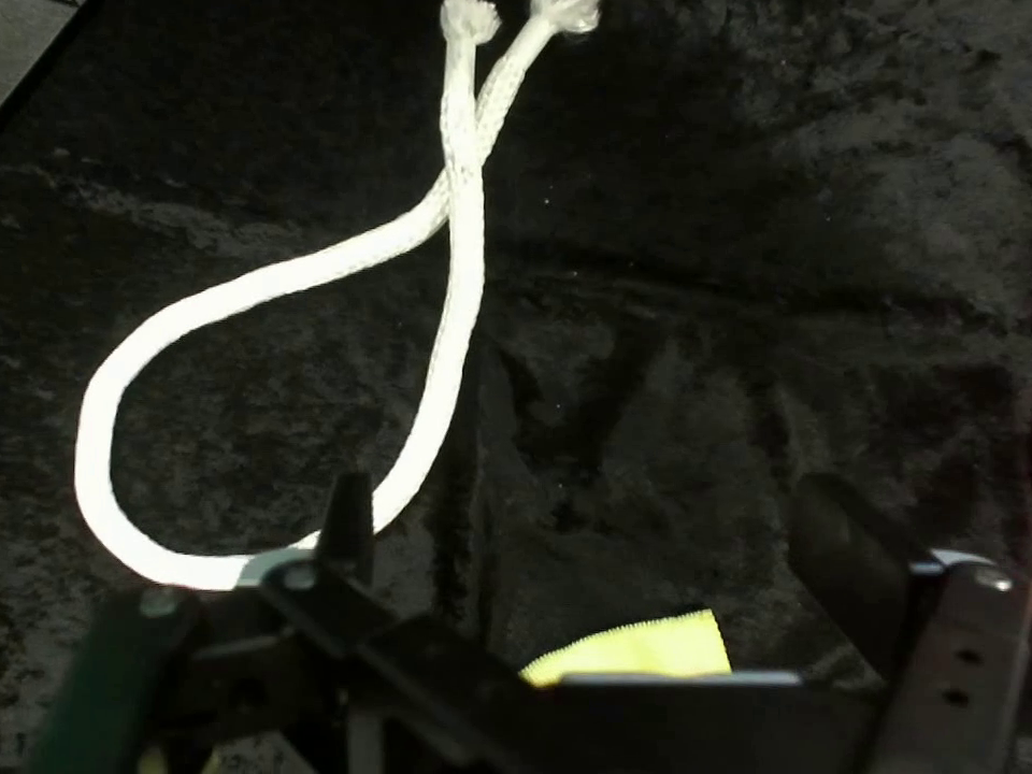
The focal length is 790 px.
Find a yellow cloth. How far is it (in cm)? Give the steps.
Position in the image: (671, 646)
Edges: (533, 661), (722, 640)
Apparent span = √((722 − 533)² + (661 − 640)²) = 190 px
True span ≈ 7.3 cm
Distance = focal length × true span / apparent span = 790 × 7.3 / 190 = 30.4 cm
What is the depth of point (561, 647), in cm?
31.7
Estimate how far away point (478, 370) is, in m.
0.33
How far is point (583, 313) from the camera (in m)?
0.32
